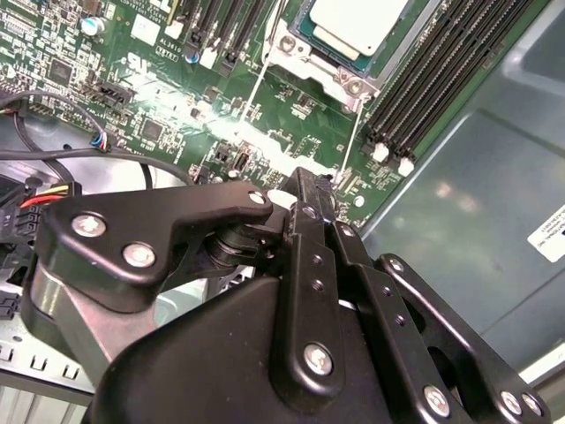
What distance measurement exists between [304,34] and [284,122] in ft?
0.171

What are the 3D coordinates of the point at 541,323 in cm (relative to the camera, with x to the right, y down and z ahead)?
(9.0, 3.9, 12.0)

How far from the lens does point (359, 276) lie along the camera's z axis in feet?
0.330

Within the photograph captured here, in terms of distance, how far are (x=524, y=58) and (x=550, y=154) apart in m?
0.077

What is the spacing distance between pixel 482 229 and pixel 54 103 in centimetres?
25.0

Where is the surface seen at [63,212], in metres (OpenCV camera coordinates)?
(-0.044, 0.000, 0.069)

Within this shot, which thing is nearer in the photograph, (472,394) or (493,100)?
(472,394)

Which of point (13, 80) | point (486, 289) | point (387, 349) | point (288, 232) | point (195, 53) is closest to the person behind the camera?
point (387, 349)

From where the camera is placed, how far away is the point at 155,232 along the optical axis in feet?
0.254

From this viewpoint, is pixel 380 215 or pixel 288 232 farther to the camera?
pixel 380 215

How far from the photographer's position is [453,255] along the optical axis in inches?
6.97

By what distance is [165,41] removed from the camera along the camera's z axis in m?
0.194

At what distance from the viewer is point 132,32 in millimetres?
191

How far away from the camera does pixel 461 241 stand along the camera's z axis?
17.7 cm

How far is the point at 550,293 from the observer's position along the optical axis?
126 mm

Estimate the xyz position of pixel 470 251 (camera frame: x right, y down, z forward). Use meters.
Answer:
(0.092, 0.020, 0.169)

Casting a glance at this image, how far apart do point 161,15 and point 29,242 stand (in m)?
0.137

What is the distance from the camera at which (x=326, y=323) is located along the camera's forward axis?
7.3cm

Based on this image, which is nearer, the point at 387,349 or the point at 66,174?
the point at 387,349

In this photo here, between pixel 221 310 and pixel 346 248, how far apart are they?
2.29 inches

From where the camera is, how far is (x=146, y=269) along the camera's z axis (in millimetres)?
68

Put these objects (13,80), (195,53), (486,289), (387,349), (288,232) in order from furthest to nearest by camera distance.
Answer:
(13,80) > (195,53) > (486,289) > (288,232) > (387,349)

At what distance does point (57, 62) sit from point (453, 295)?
0.247 meters
